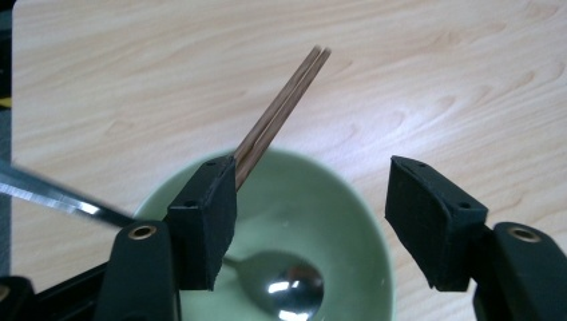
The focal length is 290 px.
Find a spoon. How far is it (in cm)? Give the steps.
Pixel: (280, 280)
Edge pixels: (242, 286), (322, 286)
Size in the image = 322 - 242 = 80 px
True size ≈ 4.6 cm
Depth = focal length × true size / size in the image = 290 × 4.6 / 80 = 16.7 cm
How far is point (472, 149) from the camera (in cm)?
22.6
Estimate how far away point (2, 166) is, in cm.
10.2
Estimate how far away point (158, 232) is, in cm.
6.7
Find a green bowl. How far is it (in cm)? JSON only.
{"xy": [305, 217], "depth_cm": 17.2}
